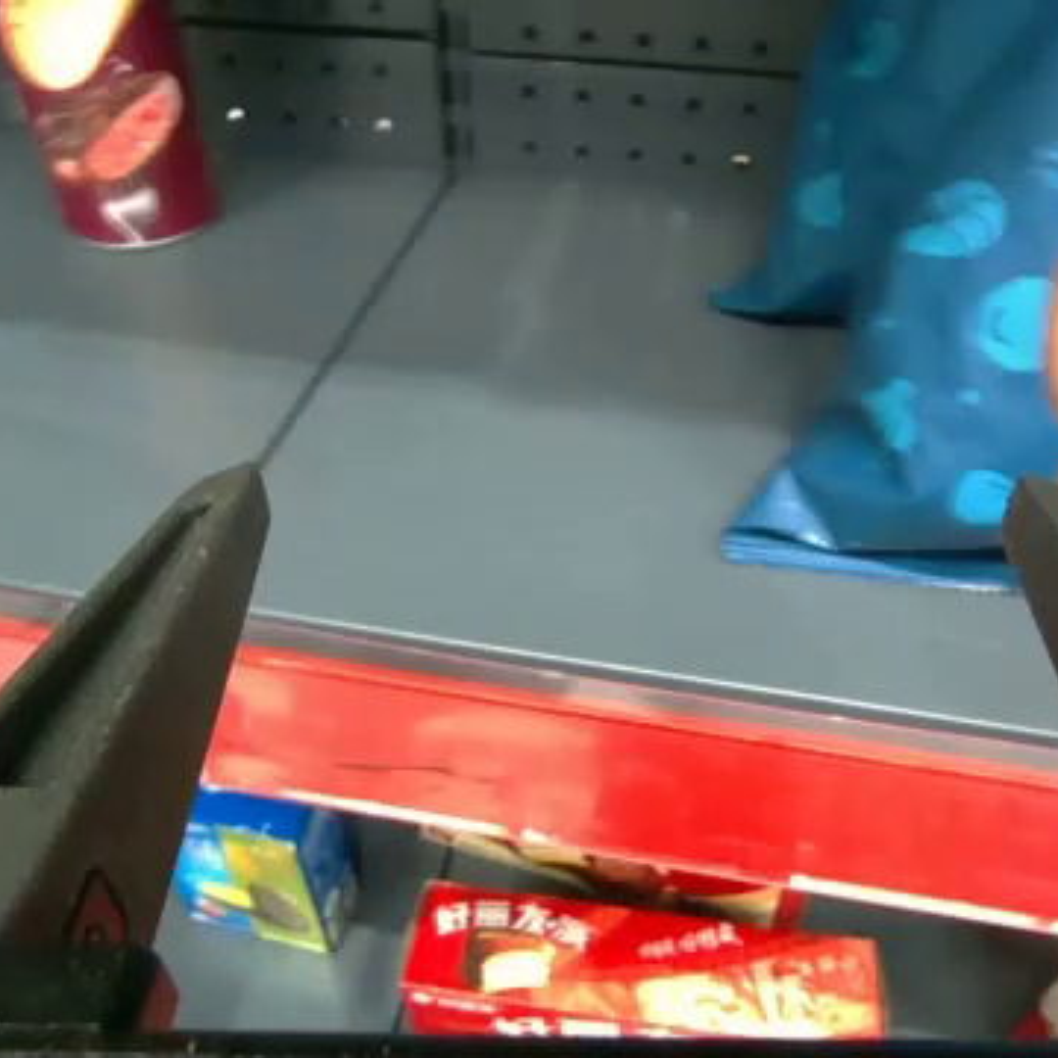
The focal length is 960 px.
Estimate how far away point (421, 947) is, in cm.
49.4
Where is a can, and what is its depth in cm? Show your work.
Position in the image: (92, 48)
Edge pixels: (35, 139), (188, 80)
Size in pixels = √((188 − 35)² + (139 − 80)²) = 164 px
Physical size ≈ 6.4 cm
Distance = focal length × physical size ÷ size in pixels = 960 × 6.4 ÷ 164 = 37.5 cm
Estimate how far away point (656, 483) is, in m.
0.297
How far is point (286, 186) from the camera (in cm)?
44.8
